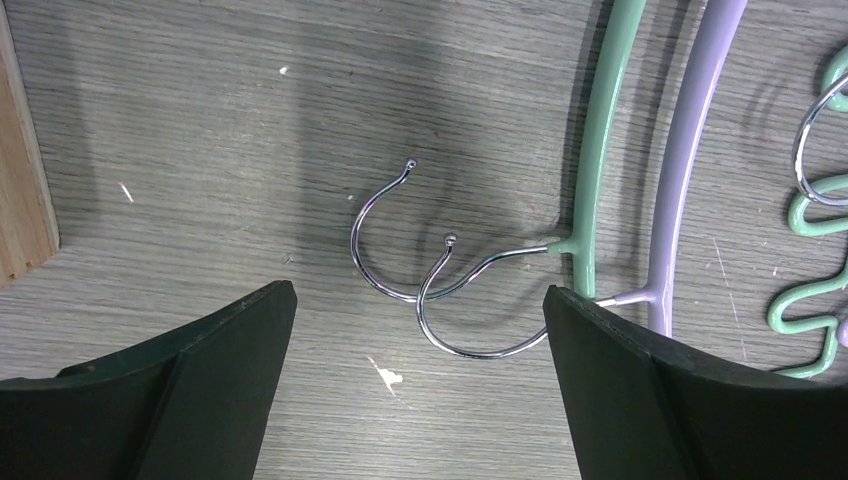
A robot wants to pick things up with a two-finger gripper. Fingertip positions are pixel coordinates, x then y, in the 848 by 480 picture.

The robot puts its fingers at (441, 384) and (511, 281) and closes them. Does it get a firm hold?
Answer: Yes

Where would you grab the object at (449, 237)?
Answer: [[411, 339], [463, 304]]

